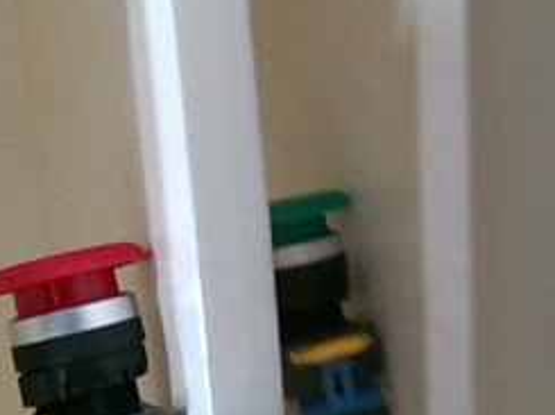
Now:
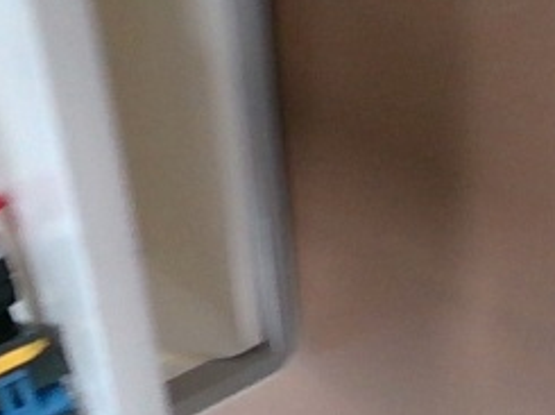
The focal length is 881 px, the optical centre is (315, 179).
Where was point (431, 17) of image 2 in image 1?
out of view
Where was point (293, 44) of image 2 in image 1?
out of view
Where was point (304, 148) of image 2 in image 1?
out of view
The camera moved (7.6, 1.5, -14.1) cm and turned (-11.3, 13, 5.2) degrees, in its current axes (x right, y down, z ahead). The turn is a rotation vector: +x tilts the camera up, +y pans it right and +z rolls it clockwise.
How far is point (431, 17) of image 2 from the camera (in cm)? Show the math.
Match in image 1: out of view, so can't triangulate
Depth by eye ≈ 30.1 cm
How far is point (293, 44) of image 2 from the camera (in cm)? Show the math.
Match in image 1: out of view, so can't triangulate
Depth by eye ≈ 37.5 cm
